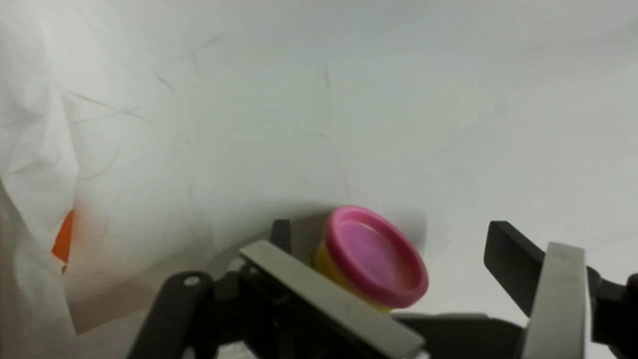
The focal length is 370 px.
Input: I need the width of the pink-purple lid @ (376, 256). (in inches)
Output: 2 in wide.
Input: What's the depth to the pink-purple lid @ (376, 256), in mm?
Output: 170 mm from the camera.
